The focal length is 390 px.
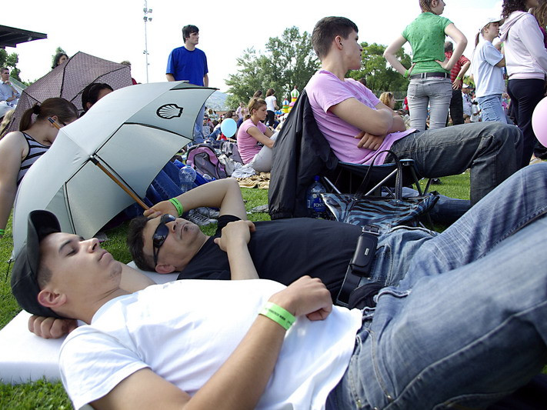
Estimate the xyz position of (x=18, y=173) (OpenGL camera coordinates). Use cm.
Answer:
(-241, 30, -365)

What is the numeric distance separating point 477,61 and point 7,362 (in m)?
6.72

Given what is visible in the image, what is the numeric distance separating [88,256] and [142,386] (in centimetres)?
75

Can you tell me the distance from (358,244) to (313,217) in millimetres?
1407

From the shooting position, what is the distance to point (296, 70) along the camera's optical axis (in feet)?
209

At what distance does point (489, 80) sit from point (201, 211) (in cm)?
458

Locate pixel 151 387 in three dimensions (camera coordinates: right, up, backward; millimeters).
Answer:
(-370, -550, -1176)

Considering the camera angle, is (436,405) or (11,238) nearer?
(436,405)

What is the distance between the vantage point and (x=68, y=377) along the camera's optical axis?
4.01 ft

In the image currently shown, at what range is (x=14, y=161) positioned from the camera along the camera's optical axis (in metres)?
3.58

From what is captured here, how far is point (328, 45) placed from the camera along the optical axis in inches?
145

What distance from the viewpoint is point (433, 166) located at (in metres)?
3.23

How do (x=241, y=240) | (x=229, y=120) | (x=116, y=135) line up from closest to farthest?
1. (x=241, y=240)
2. (x=116, y=135)
3. (x=229, y=120)

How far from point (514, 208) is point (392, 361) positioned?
2.96ft

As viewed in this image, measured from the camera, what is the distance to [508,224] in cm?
166

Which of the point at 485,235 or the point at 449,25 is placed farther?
the point at 449,25

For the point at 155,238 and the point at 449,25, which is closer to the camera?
the point at 155,238

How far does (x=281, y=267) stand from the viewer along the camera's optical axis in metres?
2.17

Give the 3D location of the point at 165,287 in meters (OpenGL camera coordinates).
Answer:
(-0.44, -0.34, -1.60)

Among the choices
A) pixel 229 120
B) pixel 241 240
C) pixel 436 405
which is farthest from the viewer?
pixel 229 120

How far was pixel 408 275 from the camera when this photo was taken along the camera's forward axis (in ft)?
6.04

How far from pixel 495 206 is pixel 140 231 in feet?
6.45

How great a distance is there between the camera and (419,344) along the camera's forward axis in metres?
1.12
